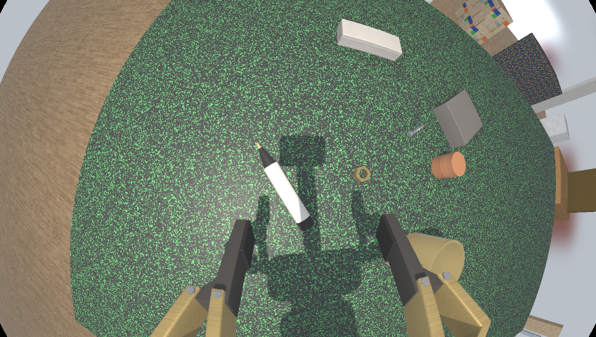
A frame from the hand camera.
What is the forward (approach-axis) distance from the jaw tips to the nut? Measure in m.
0.131
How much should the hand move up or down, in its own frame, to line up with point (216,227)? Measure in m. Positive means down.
+0.077
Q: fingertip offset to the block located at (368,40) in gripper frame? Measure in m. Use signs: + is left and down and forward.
-0.099, -0.139, +0.241
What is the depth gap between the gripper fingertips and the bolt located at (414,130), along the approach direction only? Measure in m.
0.183
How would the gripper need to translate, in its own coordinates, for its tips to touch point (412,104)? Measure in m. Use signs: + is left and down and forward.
-0.183, -0.043, +0.221
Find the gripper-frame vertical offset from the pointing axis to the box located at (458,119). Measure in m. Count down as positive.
-0.036
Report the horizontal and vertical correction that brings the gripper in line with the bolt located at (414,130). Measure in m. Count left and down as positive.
-0.171, -0.008
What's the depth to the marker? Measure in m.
0.237
